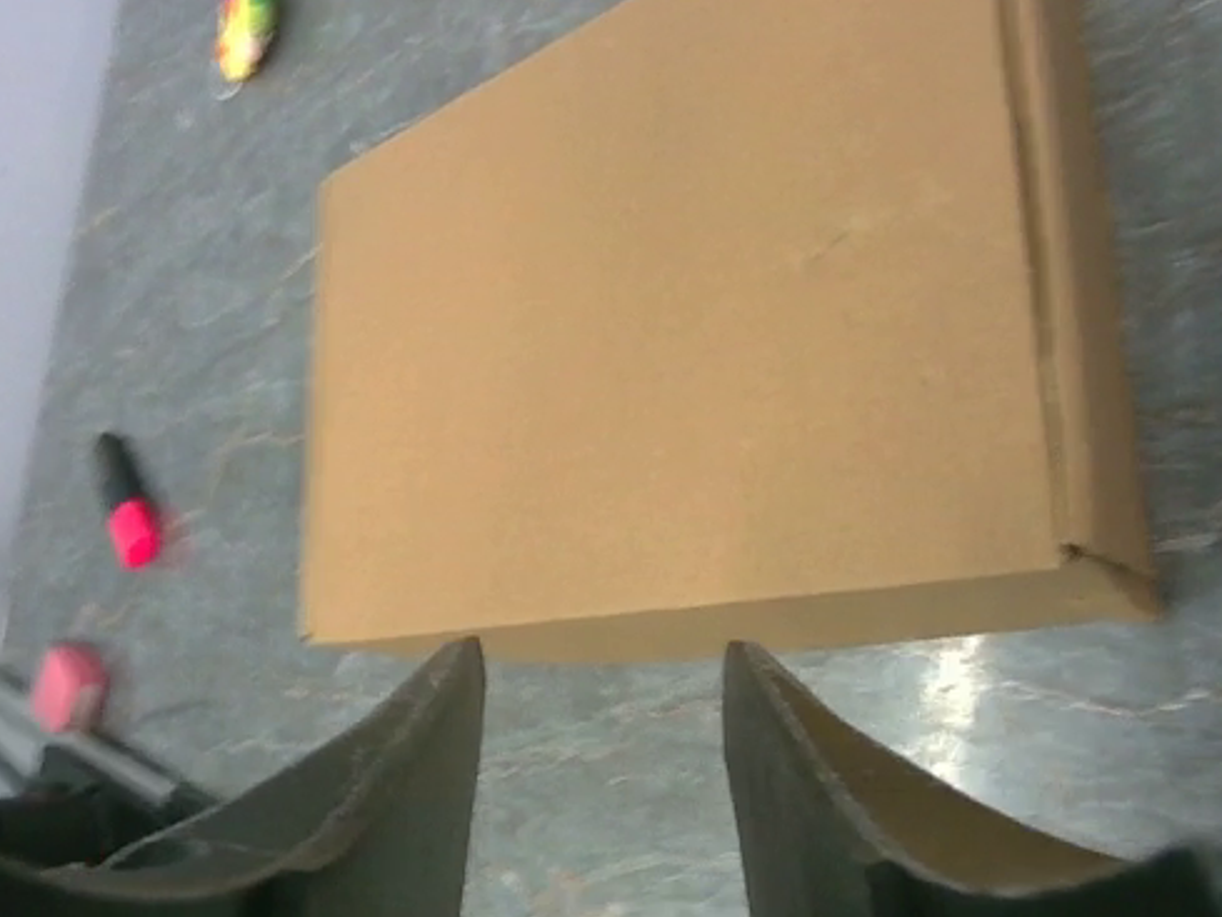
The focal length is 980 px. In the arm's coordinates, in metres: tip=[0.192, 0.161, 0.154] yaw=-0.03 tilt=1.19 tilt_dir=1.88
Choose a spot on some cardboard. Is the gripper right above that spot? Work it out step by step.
Cardboard: at (715, 328)
Where the gripper would land: (952, 684)
Gap right in the picture ≈ -0.031 m
Gap up in the picture ≈ 0.089 m
Picture right, in the arm's axes = (cos(yaw), sin(yaw)) = (cos(-0.03), sin(-0.03)) = (1.000, -0.030)
Picture up, in the arm's axes = (-sin(yaw), cos(yaw)) = (0.030, 1.000)
Move = gap right × picture right + gap up × picture up = -0.031 × (1.000, -0.030) + 0.089 × (0.030, 1.000) = (-0.028, 0.090) m
New position = tip + move = (0.192, 0.161) + (-0.028, 0.090) = (0.164, 0.251) m
Length of the move = √((-0.028)² + 0.090²) = 0.094 m
Lined up (within 0.02 m)? 0.094 ≥ 0.02, so no
